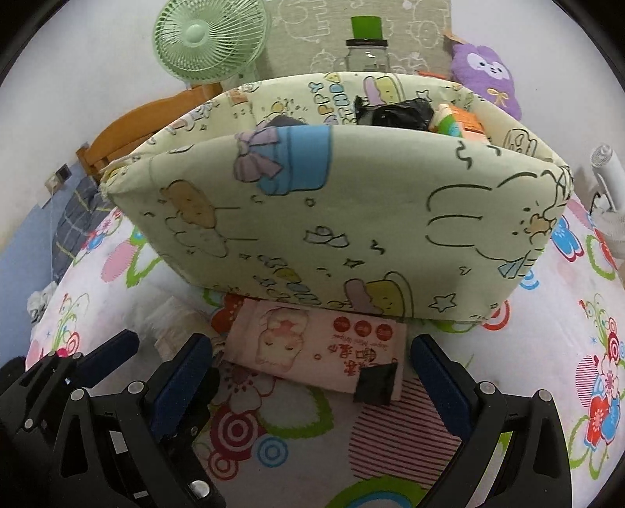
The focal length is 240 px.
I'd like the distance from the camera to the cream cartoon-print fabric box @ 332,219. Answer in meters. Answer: 0.073 m
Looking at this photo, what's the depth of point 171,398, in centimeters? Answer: 6.8 cm
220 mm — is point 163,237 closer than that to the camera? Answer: yes
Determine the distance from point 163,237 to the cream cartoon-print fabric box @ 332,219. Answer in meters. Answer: 0.082 m
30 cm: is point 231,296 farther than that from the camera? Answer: no
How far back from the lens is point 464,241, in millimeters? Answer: 67 mm
